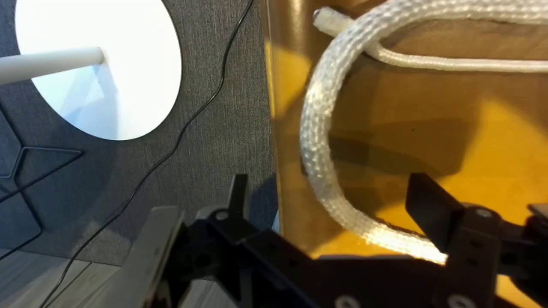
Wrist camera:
<question>distance from camera to pixel (207, 106)? Spell it out.</question>
<answer>one hundred two centimetres</answer>
<question>What is the true 3D distance from pixel (199, 39) to the chair at pixel (505, 167)? Spell it out.</question>
<answer>ninety centimetres</answer>
<question>What depth would a depth sensor at the camera report for pixel (523, 28)? Spell it out.</question>
<answer>fifteen centimetres</answer>
<question>Can you see whether the chair at pixel (505, 167) or pixel (15, 241) is farther from the camera?</question>
<answer>pixel (15, 241)</answer>
<question>am i right that pixel (97, 12) is further from camera than pixel (289, 235)</question>
<answer>yep</answer>
<question>Q: distance between pixel (289, 235) and pixel (15, 241)? Spell it out.</question>
<answer>one hundred eighty-three centimetres</answer>
<question>I'd like the distance from the camera to pixel (199, 39). Spell it out.</question>
<answer>ninety-four centimetres</answer>
